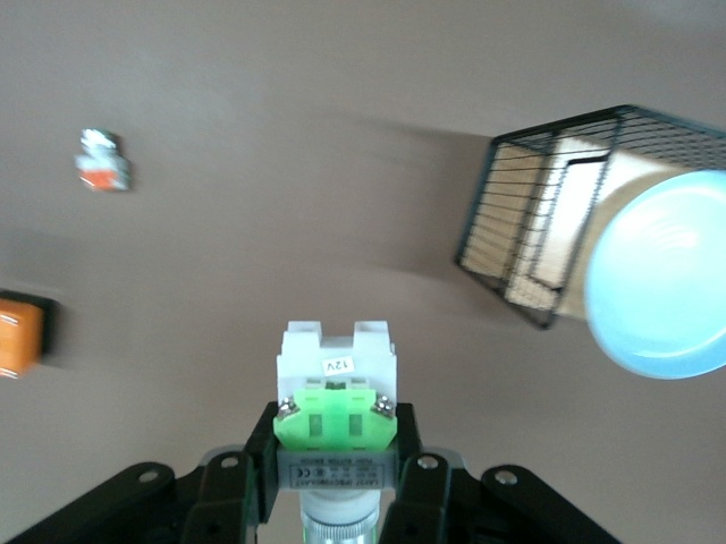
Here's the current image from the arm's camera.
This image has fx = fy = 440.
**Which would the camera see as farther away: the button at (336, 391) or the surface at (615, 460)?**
surface at (615, 460)

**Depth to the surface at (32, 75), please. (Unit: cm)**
48.1

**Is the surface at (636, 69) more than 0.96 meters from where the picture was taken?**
No.

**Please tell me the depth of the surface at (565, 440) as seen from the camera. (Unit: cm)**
61.4

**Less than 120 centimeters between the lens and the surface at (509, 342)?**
Yes.

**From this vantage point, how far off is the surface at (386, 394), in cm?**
14.0

